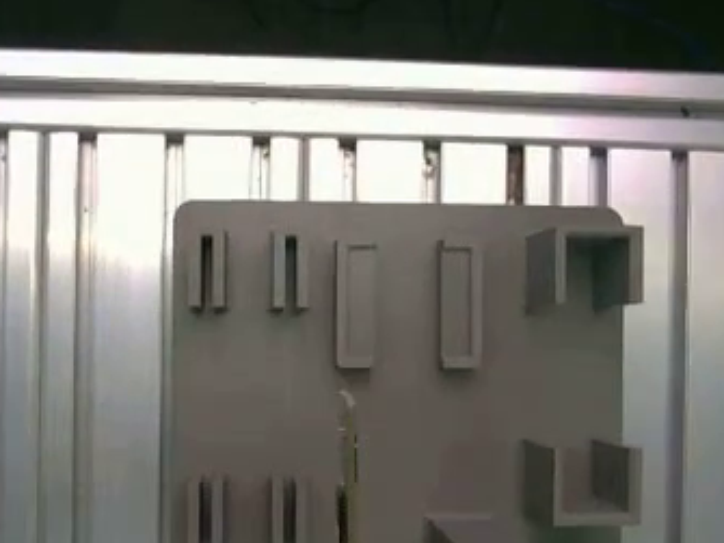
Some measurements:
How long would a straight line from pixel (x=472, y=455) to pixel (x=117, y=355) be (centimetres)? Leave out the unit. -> 16.8
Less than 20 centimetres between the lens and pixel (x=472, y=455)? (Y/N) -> N
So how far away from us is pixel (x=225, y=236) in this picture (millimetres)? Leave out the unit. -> 369
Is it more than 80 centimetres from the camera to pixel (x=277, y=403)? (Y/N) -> N
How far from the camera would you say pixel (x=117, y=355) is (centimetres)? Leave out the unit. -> 38.2
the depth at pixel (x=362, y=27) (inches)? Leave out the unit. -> 50.1
